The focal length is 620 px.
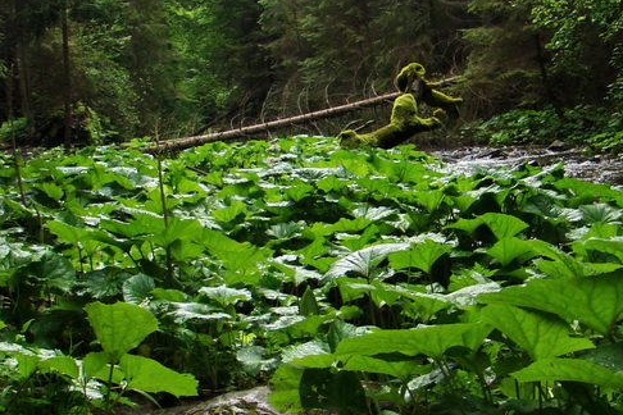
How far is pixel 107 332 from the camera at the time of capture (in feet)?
4.32

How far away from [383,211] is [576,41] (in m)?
11.0

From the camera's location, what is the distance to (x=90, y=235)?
2.49 m

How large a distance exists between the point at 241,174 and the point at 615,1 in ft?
25.6

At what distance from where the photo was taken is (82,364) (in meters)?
1.40

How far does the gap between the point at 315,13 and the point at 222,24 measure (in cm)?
703

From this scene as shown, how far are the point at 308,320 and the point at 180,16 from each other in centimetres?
2664

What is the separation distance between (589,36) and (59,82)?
460 inches

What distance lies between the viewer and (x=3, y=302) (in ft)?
8.50

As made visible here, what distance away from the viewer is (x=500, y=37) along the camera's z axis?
14.8m

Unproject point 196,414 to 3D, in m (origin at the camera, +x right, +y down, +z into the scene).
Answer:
(-0.35, 0.64, 1.90)

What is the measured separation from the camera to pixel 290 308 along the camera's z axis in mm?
2134

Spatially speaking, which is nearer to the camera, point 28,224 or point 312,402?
point 312,402

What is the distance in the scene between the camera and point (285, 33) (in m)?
23.5

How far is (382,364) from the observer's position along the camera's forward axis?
131 centimetres

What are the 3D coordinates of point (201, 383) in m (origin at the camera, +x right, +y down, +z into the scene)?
(-0.40, 0.65, 2.24)

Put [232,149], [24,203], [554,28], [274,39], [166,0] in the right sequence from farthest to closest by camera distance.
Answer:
[274,39], [166,0], [554,28], [232,149], [24,203]

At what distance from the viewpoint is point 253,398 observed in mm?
1976

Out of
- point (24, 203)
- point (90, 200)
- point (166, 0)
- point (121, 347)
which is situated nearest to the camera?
point (121, 347)

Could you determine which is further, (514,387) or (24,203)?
(24,203)

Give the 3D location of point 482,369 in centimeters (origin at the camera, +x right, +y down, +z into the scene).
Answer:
(37, 35, 130)

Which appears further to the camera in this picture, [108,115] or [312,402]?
[108,115]

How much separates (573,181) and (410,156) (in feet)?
12.8
